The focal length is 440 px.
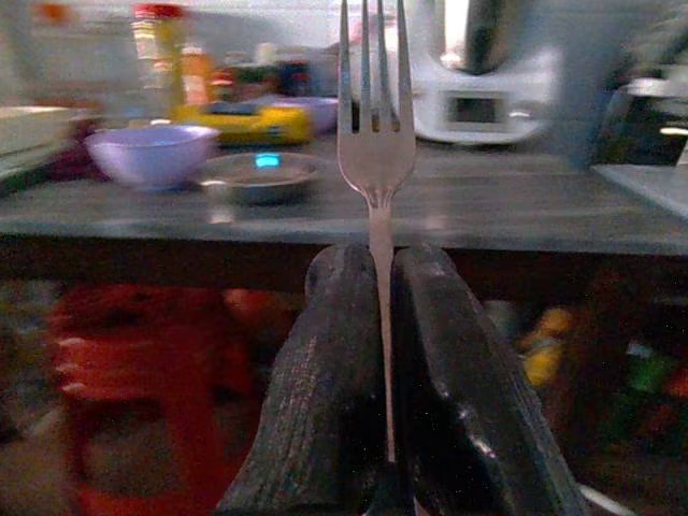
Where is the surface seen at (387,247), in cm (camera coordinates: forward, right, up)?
(10.9, 1.1, 0.1)

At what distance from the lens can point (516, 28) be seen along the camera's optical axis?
0.795 meters

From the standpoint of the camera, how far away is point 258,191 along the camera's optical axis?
1.561 feet

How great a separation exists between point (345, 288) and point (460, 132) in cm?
74.4

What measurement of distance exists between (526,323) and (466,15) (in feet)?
1.980

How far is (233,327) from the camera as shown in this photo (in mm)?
876

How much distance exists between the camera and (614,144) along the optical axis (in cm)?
87.5

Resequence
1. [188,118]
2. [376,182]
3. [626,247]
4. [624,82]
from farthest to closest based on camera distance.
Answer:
[624,82] > [188,118] > [626,247] > [376,182]

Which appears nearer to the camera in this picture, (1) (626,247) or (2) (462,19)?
(1) (626,247)

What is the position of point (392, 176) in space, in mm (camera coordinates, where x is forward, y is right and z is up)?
(117, 13, 20)

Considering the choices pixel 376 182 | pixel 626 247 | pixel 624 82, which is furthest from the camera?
pixel 624 82

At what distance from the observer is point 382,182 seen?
0.383 ft

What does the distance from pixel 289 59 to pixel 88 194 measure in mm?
592

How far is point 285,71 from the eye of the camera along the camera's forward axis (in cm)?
95.6

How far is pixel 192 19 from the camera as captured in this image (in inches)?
39.24

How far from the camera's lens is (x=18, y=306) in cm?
98.1

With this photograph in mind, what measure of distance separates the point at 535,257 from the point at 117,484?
97.2cm

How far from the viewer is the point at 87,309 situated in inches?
31.16

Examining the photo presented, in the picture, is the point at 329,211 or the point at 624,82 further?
the point at 624,82

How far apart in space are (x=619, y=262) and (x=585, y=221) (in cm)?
5.5

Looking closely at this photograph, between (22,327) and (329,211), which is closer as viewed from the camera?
(329,211)

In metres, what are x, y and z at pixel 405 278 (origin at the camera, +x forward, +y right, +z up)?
(0.081, 0.011, -0.005)

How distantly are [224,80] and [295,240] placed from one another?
23.60 inches
